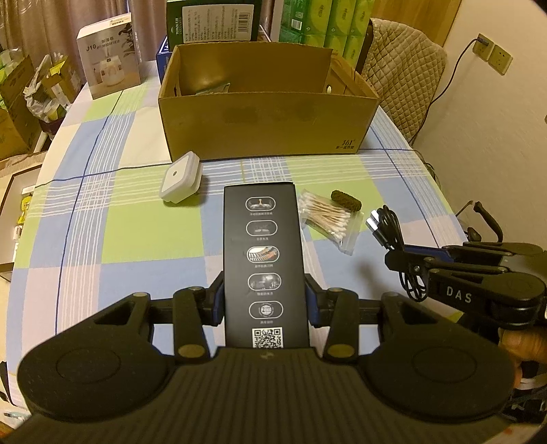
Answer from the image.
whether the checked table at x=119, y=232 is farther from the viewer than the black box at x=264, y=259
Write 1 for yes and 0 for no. 1
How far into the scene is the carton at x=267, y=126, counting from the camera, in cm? 36.1 centimeters
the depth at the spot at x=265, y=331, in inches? 4.4 inches
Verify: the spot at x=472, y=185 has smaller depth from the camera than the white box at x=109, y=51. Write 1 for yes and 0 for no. 0
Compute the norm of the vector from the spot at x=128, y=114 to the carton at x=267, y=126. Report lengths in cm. 31.7 centimeters
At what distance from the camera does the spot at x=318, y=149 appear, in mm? 424 millimeters
